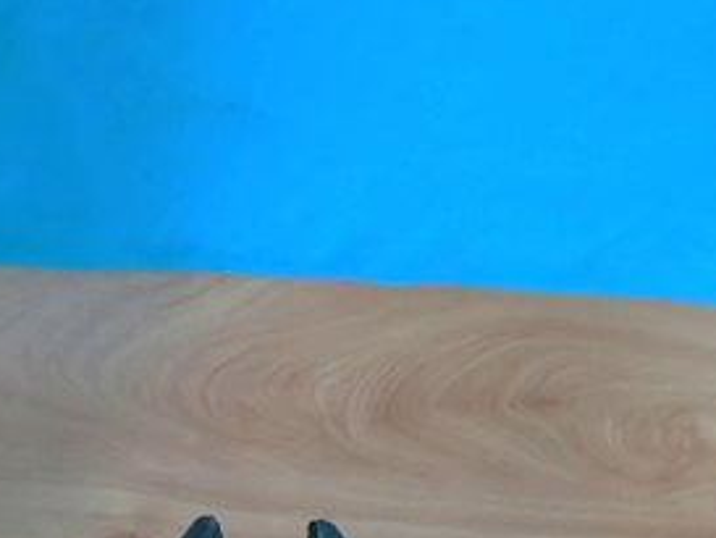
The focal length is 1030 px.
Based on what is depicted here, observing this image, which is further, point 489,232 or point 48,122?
point 489,232

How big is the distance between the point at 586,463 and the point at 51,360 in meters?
0.18

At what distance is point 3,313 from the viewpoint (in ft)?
0.67

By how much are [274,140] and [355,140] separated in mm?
20

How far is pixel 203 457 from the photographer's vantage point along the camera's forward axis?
24.5 cm

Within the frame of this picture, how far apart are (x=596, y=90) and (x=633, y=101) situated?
0.01 metres

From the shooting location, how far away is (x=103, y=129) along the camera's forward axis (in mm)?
199

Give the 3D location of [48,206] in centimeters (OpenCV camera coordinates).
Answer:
(-6.1, -1.2, 19.9)

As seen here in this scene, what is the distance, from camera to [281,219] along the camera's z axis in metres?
0.23

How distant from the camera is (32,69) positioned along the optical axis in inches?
7.38

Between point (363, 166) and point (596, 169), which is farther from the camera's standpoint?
point (596, 169)

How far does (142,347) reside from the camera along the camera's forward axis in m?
0.22

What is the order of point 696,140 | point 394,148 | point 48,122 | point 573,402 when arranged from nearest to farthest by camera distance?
1. point 48,122
2. point 394,148
3. point 696,140
4. point 573,402

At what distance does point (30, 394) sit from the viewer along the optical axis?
0.702 ft

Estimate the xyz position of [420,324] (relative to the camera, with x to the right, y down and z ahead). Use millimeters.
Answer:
(16, 14, 264)

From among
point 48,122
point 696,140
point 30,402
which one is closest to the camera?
point 48,122

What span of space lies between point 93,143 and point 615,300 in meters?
0.16

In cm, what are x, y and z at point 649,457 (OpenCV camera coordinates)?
(9.6, 6.3, 34.1)

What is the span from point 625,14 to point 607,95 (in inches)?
0.75

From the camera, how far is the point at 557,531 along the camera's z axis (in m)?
0.33

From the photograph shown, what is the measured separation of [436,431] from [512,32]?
0.11 metres

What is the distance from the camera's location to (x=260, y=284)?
23.4cm

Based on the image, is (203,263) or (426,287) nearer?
(203,263)
